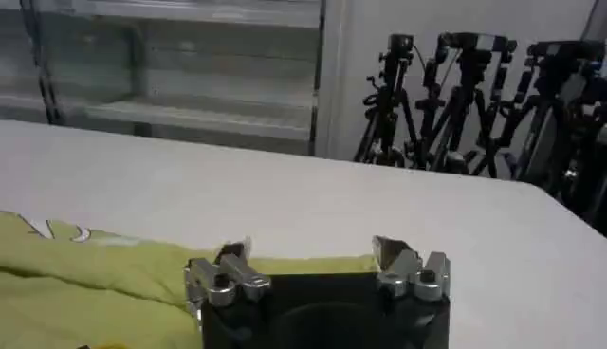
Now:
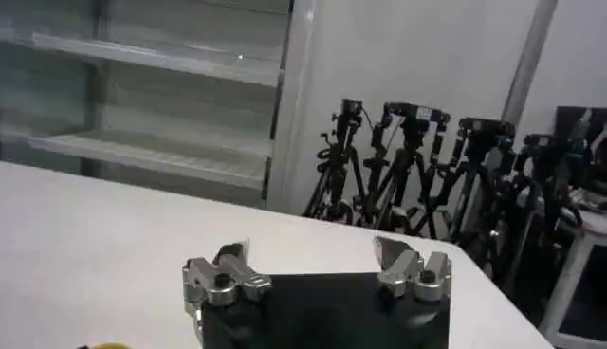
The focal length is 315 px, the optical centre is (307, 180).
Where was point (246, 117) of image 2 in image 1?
[286, 67]
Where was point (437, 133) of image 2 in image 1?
[500, 65]
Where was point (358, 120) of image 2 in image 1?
[409, 58]
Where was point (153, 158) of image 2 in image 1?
[199, 117]
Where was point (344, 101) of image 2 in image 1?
[393, 37]
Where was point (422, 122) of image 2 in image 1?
[483, 54]
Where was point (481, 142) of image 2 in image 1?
[554, 72]
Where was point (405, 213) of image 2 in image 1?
[462, 158]
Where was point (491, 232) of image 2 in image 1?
[567, 172]
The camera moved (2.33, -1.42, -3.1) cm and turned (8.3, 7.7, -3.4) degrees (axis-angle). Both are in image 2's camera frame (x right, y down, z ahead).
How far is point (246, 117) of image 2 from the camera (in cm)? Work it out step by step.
In image 1: (286, 67)
Lens distortion: small
With the camera's turn undone = (286, 67) rotated by (-8.3, -7.7, 3.4) degrees = (250, 113)
Disparity in x = 250 - 246 = 4 px, too small to triangulate
Depth ≈ 145.3 cm
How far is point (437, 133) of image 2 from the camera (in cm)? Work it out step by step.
In image 1: (500, 65)
Lens distortion: small
With the camera's turn undone = (500, 65) rotated by (-8.3, -7.7, 3.4) degrees = (445, 129)
Disparity in x = 445 - 437 = 8 px, too small to triangulate
Depth ≈ 130.8 cm
